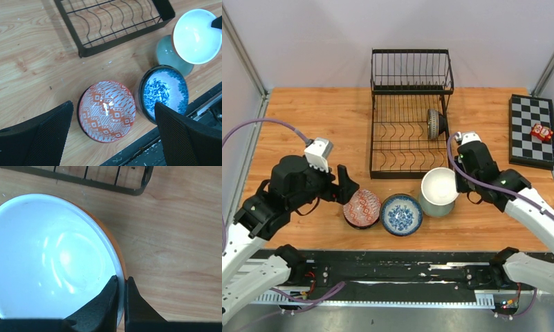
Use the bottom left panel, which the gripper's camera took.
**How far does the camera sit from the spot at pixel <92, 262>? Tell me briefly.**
Approximately 18.2 cm.

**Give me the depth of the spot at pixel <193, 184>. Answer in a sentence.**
I'd say 27.5 cm.

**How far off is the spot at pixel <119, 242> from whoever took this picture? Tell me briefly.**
29.1 cm or so.

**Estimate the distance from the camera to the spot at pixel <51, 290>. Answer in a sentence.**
It's roughly 19.4 cm from the lens.

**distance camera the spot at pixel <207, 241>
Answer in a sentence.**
That's 28.1 cm.

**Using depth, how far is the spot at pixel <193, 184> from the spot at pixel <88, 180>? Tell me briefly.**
Around 13.2 cm, point to point.

